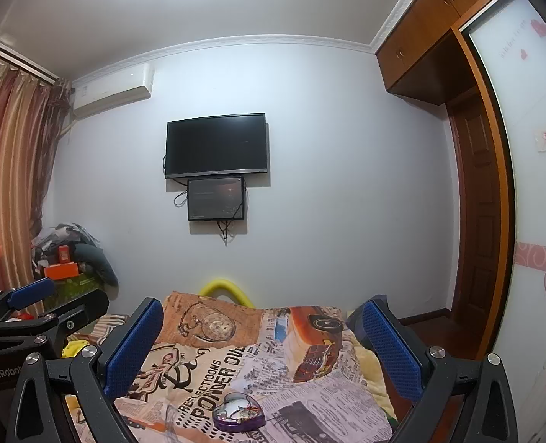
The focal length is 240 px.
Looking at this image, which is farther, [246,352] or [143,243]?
[143,243]

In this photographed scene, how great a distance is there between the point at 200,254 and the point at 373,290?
1.357 m

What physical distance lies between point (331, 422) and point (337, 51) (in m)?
2.385

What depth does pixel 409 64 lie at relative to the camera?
4.030 feet

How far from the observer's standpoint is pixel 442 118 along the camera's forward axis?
1.704 m

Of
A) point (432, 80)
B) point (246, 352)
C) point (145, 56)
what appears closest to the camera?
point (246, 352)

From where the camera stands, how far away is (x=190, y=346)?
66.9 cm

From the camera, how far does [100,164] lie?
5.171 ft

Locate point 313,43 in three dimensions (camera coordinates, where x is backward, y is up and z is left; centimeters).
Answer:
(-165.6, 159.7, -37.9)

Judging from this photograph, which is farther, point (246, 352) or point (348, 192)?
point (348, 192)

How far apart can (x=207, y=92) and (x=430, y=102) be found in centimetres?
203.0

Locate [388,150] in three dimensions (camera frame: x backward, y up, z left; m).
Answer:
(-1.687, 0.580, -0.936)

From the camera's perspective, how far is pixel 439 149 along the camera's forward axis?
171.6cm

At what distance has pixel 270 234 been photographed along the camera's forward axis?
1.650m

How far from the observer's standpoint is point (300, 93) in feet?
5.417

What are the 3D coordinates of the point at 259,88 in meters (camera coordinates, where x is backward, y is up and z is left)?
(-1.636, 1.041, 0.093)

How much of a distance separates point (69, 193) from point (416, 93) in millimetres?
3238

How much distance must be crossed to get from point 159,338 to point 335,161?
155.8cm

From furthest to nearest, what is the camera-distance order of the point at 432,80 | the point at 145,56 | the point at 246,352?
the point at 145,56 → the point at 432,80 → the point at 246,352

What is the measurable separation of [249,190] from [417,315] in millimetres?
1833

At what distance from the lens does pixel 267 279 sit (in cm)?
165.3

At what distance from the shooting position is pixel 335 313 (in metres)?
0.932

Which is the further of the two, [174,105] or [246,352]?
[174,105]
